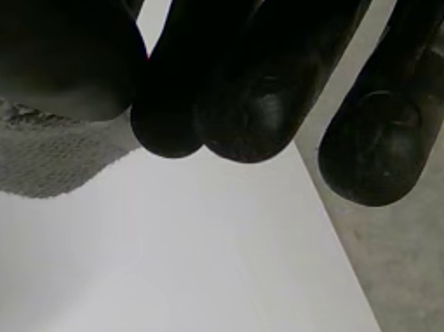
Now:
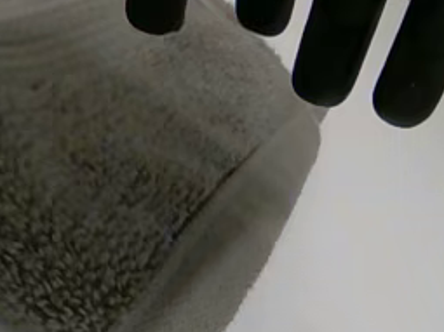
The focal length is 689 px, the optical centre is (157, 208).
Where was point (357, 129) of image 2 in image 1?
[160, 167]
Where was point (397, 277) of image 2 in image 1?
[142, 293]
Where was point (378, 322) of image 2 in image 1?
[108, 322]
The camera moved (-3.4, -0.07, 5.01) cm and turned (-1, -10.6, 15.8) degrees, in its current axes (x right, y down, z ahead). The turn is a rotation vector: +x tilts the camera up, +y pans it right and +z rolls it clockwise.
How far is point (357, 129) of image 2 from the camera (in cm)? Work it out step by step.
Match in image 1: (160, 167)
Lens distortion: small
Without the rotation = (160, 167) rotated by (1, 10.6, -15.8) degrees = (274, 137)
Parallax in x = 274 - 357 = -83 px
Pixels from centre = 274 - 157 = 117 px
Depth = (focal length * move right - pixels from centre * move ahead) / parallax = (689 * (-3.4) - 117 * 5.01) / (-83) = (-2342.6 - 586.17) / (-83) = -2928.77 / (-83) = 35.3 cm
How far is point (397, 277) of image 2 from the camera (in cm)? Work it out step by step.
Match in image 1: (142, 293)
Lens distortion: small
Without the rotation = (142, 293) rotated by (1, 10.6, -15.8) degrees = (291, 265)
Parallax in x = 291 - 397 = -106 px
Pixels from centre = 291 - 157 = 134 px
Depth = (focal length * move right - pixels from centre * move ahead) / parallax = (689 * (-3.4) - 134 * 5.01) / (-106) = (-2342.6 - 671.34) / (-106) = -3013.94 / (-106) = 28.4 cm
